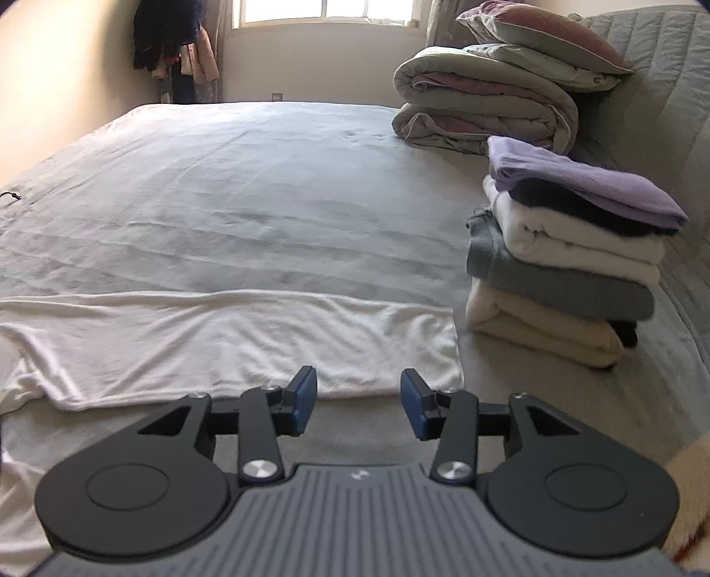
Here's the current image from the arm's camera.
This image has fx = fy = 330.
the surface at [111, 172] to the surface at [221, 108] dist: 72.4 cm
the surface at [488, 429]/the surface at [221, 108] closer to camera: the surface at [488, 429]
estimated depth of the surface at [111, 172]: 62.9 cm
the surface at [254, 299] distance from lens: 33.1 cm
